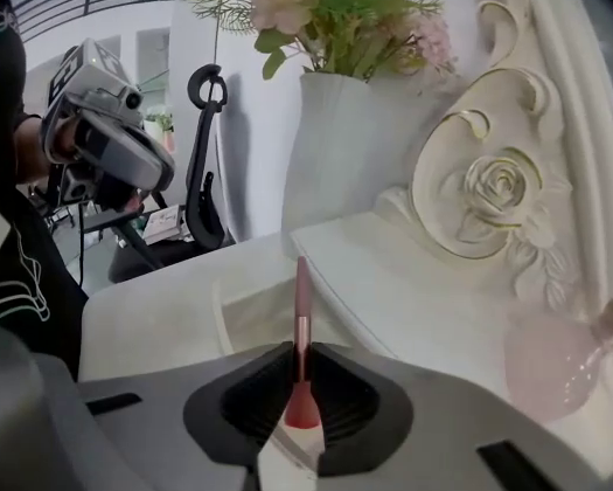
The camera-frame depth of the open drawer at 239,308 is 5 inches.
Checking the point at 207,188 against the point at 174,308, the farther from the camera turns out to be the point at 207,188.
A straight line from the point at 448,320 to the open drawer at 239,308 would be 7 inches long.
